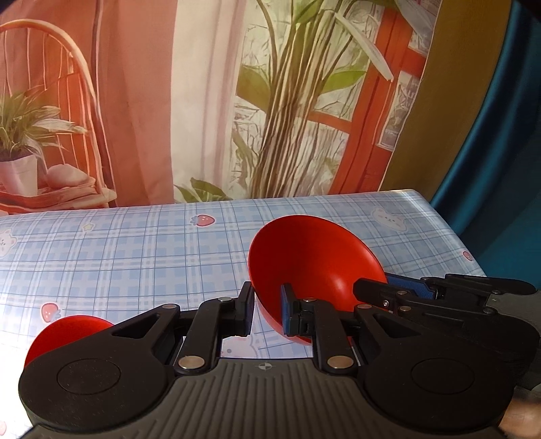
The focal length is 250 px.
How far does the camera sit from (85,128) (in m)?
0.280

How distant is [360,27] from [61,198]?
0.549 meters

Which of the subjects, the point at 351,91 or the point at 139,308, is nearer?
the point at 139,308

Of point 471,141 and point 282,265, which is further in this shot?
point 471,141

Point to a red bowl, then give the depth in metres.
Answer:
(314, 270), 0.214 metres

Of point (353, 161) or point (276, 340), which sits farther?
point (353, 161)

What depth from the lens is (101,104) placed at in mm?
264

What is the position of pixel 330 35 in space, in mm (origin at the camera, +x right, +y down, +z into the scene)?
(85, -252, 254)

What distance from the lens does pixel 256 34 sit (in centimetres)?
24.8

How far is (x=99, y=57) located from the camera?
21.5 cm

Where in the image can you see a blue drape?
[500,169]

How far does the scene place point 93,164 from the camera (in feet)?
1.080

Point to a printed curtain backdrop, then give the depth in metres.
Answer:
[203,101], 0.305 metres

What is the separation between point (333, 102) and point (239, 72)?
0.141 meters

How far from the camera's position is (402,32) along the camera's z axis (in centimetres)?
24.8

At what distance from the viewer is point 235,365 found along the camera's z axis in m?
0.059

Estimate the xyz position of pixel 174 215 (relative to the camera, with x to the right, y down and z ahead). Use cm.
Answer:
(-11.4, -1.5, 30.6)

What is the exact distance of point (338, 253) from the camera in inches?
8.47

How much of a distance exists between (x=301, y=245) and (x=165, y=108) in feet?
0.849

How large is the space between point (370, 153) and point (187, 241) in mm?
325
